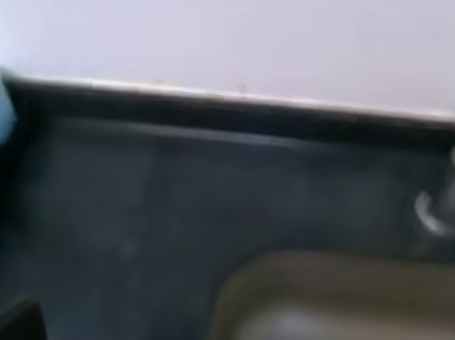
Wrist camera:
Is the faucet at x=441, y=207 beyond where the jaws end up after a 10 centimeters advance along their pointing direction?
yes
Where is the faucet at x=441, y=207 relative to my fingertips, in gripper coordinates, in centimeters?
right by 17.0 centimeters; down by 17.0 centimeters; forward by 31.4 centimeters
